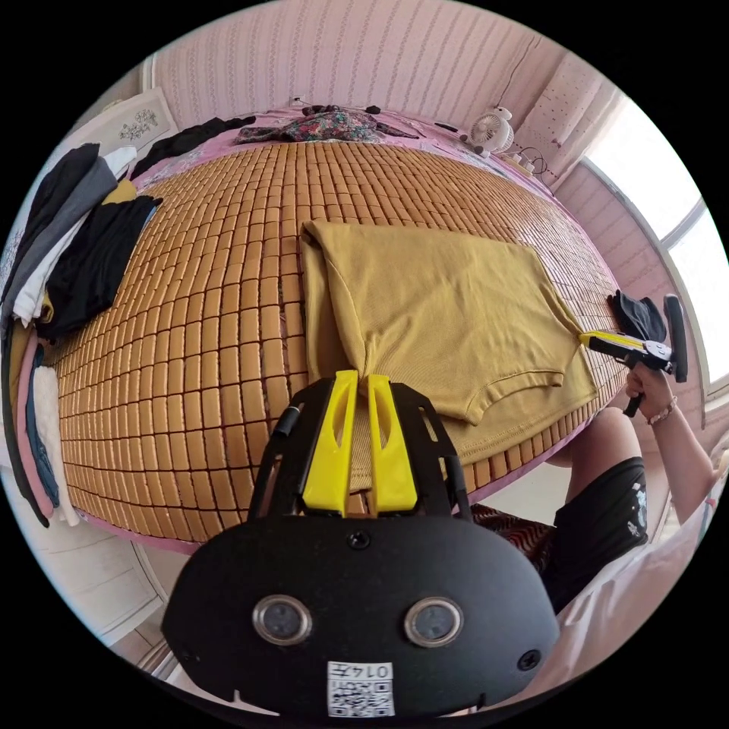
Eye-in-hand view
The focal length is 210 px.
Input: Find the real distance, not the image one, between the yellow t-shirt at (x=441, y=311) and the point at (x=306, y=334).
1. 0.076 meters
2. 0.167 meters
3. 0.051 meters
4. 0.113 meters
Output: 2.
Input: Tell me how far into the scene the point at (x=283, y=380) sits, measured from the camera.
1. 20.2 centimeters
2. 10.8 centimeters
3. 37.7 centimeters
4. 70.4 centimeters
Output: 1.
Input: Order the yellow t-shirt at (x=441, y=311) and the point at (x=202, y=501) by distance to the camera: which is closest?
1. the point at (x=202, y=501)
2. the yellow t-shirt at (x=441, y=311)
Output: 1.
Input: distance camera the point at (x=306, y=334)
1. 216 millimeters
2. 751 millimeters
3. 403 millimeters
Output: 1.
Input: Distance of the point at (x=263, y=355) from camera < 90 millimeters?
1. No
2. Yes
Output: 1.
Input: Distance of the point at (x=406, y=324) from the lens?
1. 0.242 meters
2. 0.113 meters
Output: 1.
